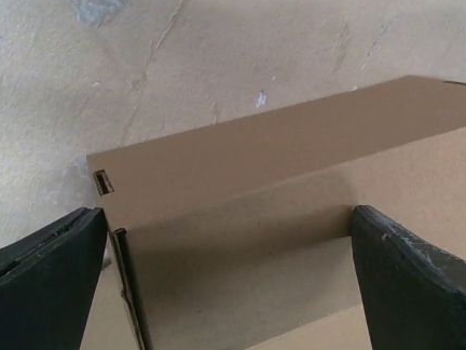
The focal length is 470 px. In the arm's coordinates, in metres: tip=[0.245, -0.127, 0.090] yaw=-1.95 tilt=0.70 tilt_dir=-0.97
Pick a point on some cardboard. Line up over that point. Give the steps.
Cardboard: pixel (229, 196)
Going straight down, the gripper lands at: (226, 216)
Gap right in the image ≈ -0.004 m
Gap up in the image ≈ 0.012 m
Image right, in the arm's axes = (cos(yaw), sin(yaw)) = (cos(-1.95), sin(-1.95)) = (-0.370, -0.929)
Image up, in the arm's axes = (-sin(yaw), cos(yaw)) = (0.929, -0.370)
Move = gap right * image right + gap up * image up = -0.004 * (-0.370, -0.929) + 0.012 * (0.929, -0.370) = (0.013, -0.001) m
Target = tip + move = (0.245, -0.127) + (0.013, -0.001) = (0.258, -0.128) m
Length of the move = sqrt(0.013^2 + (-0.001)^2) = 0.013 m
Lined up before moving (within 0.02 m)? 0.013 < 0.02, so yes
